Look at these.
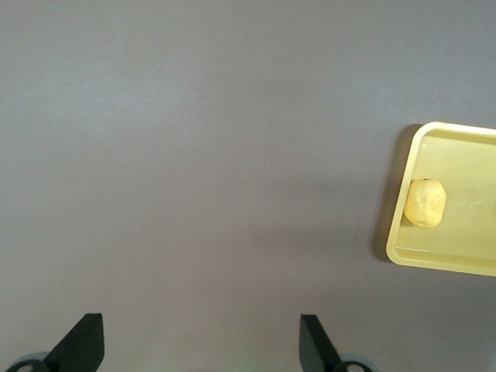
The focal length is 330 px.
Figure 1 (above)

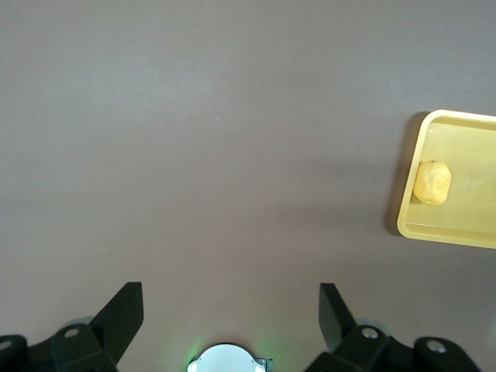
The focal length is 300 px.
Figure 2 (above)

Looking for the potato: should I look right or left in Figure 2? right
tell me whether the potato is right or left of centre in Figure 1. right
